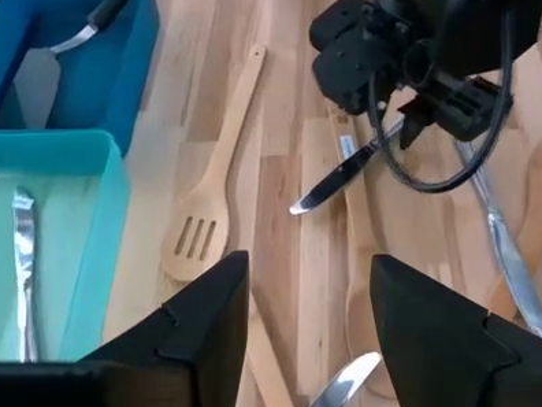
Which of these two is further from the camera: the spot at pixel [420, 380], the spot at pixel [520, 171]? The spot at pixel [520, 171]
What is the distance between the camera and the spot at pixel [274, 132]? Approx. 18.8 inches
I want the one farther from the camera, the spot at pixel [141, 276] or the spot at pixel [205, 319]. The spot at pixel [141, 276]
